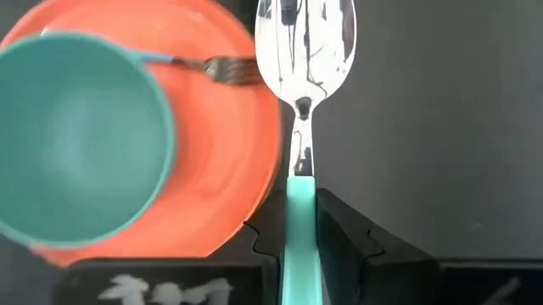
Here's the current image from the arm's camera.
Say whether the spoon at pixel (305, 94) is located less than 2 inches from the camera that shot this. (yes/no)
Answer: no
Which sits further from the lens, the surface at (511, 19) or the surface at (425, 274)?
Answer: the surface at (511, 19)
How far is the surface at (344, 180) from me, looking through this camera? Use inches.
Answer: approximately 10.7 inches
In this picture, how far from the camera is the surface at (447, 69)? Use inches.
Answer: approximately 10.8 inches
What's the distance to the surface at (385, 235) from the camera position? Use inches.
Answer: approximately 2.6 inches
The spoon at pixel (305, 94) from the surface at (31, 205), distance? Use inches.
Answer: approximately 9.1 inches
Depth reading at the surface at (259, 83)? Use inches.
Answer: approximately 9.7 inches
